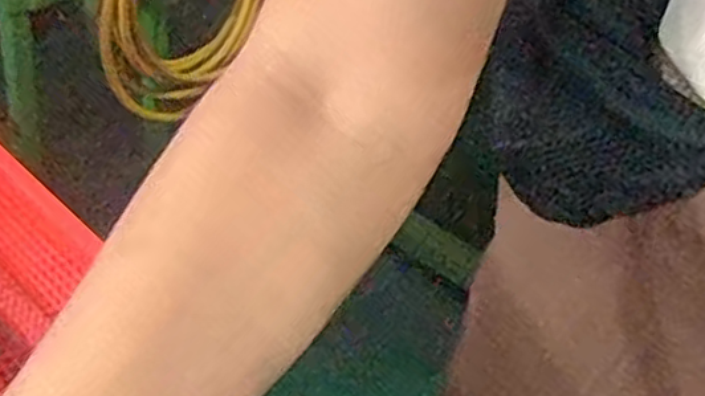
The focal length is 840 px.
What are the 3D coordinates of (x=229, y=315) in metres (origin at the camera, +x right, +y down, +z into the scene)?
(-0.040, 0.038, 0.273)

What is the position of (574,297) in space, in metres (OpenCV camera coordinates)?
(0.119, 0.053, 0.478)

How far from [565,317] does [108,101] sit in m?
0.983

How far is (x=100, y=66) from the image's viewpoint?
125.8cm

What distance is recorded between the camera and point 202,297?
26.7cm

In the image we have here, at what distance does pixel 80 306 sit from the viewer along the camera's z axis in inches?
10.57

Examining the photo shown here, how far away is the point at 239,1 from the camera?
4.702 feet

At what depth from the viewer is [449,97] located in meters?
0.290

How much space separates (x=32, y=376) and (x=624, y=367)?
1.049ft

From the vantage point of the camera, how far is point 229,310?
0.272 meters

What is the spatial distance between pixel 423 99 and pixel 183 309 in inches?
4.13

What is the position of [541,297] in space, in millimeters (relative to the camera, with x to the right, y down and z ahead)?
(106, 56, 496)

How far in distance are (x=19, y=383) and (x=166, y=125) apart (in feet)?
3.918

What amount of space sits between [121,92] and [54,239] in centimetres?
82.8

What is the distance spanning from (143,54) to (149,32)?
3.7 centimetres

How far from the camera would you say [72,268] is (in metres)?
0.505

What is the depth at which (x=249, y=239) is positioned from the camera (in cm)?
27.2

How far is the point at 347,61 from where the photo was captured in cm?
27.3
